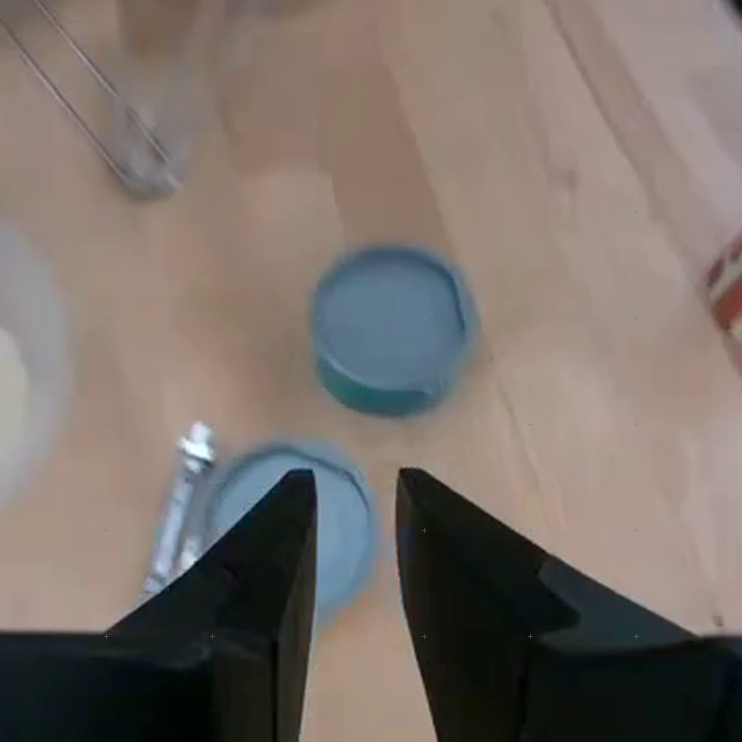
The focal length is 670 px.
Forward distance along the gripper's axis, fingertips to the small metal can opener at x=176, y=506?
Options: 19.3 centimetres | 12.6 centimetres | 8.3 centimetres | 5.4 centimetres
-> 12.6 centimetres
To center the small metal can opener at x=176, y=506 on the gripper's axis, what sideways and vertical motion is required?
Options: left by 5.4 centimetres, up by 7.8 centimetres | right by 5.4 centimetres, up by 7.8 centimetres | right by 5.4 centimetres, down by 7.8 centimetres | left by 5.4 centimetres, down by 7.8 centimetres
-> left by 5.4 centimetres, down by 7.8 centimetres
